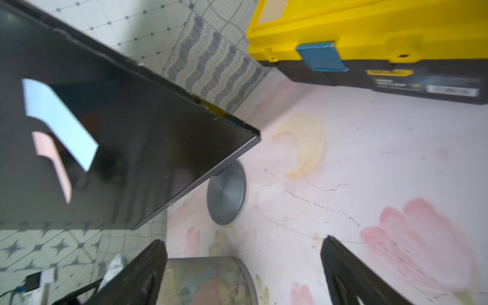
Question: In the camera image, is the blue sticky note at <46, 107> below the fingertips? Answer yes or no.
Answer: No.

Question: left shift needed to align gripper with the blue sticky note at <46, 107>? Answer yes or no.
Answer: Yes.

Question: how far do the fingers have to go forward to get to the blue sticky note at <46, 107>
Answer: 4.0 inches along the approach axis.

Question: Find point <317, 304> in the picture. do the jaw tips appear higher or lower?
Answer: In the picture, the jaw tips appear higher than point <317, 304>.

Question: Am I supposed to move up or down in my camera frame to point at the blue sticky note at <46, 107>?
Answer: Head up to aim at the blue sticky note at <46, 107>.

